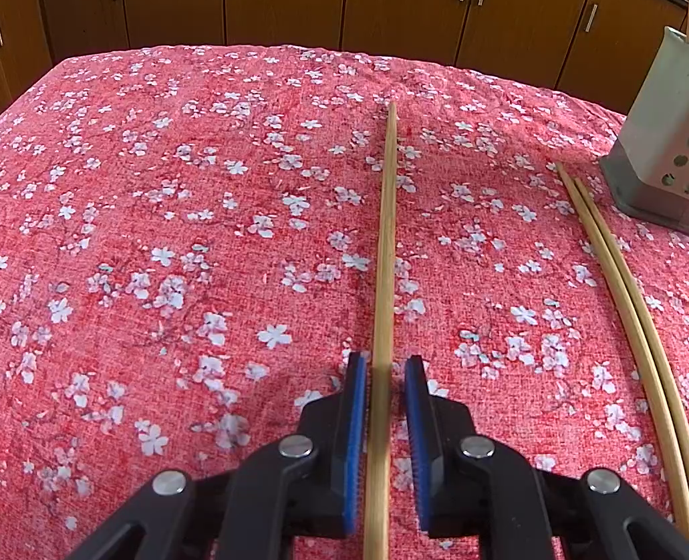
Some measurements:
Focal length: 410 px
How much extra distance from the camera does the point at (477, 369) have compared with the point at (372, 474), in m? Answer: 0.024m.
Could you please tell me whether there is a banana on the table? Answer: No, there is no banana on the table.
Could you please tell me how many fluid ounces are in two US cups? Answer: There are 16 US fluid ounces in two US cups.
I want to know how far the red flowered tablecloth near (72, 262) is from the point at (378, 76). Use m. Answer: 0.218m.
Could you estimate how far the point at (378, 76) is from the camera, in m? Answer: 0.254m.
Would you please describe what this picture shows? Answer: A black gripper with blue-lined fingers is positioned around a slim wooden stick on a flowered cloth, with two more sticks and a pale container with holes to the right and wooden cabinets behind.
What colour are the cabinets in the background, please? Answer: The cabinets are brown.
